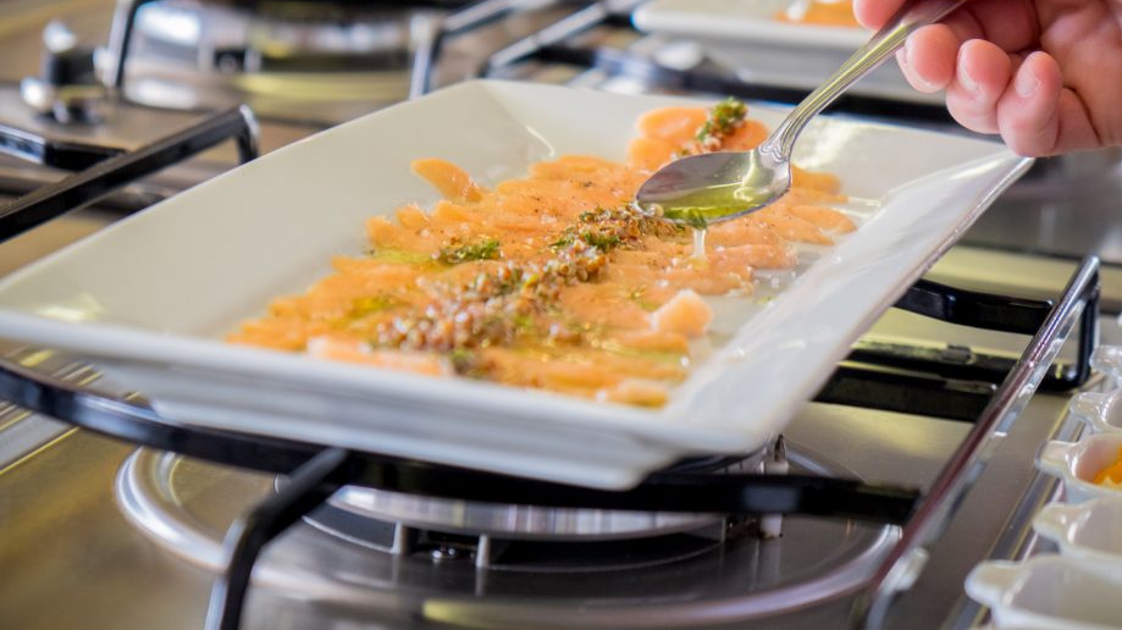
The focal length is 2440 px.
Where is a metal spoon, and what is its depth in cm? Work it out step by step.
Location: (770, 160)
Edge pixels: (665, 217), (950, 0)
Apparent size = sqrt((950 - 665)^2 + (217 - 0)^2) = 358 px
Physical size ≈ 12.8 cm
Depth = focal length * physical size / apparent size = 2440 * 12.8 / 358 = 87.2 cm
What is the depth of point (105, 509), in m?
0.748
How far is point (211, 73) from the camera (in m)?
1.242
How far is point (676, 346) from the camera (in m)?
0.739
